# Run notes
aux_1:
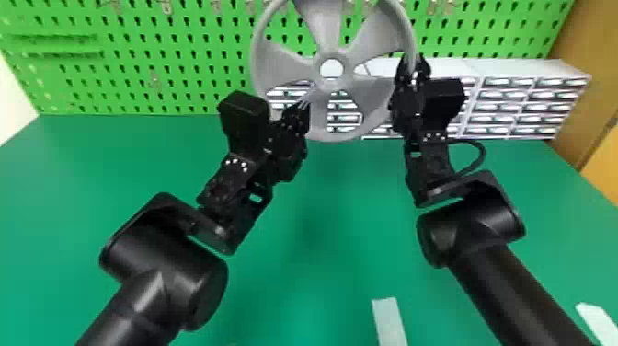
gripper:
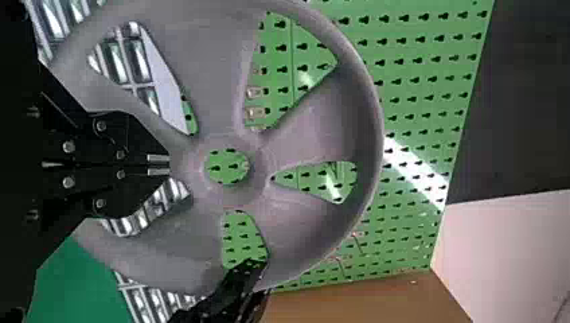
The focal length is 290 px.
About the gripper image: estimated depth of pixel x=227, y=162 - 794mm
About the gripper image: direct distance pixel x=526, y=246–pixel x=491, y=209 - 322mm
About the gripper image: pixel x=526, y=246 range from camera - 1225mm
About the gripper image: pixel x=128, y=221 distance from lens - 655mm
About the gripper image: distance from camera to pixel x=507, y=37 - 799mm
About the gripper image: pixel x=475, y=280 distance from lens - 1281mm
